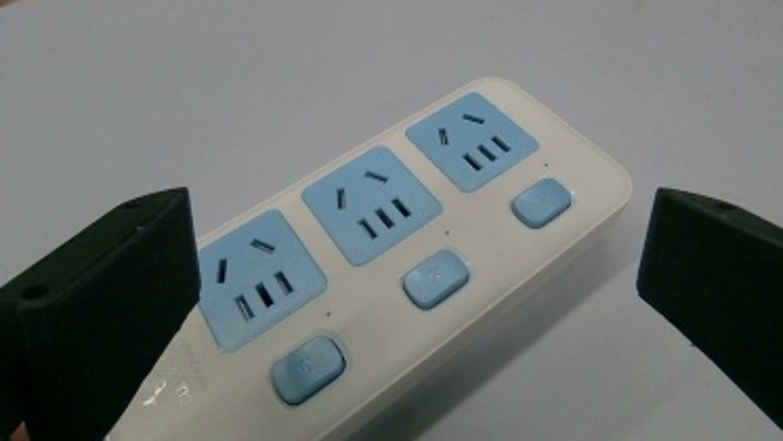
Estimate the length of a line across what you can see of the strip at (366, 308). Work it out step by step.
Actual span ~ 7.0 cm
Endpoints: (278, 194), (417, 375)
Span in pixels = sqrt((417 - 278)**2 + (375 - 194)**2) = 228 px
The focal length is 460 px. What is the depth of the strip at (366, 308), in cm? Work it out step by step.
Depth = focal length * actual span / span in pixels = 460 * 7.0 / 228 = 14.1 cm
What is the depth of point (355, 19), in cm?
24.2
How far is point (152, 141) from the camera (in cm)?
20.3
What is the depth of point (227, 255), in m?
0.137
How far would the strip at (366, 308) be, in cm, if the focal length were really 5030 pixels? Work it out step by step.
Depth = focal length * actual span / span in pixels = 5030 * 7.0 / 228 = 154.4 cm
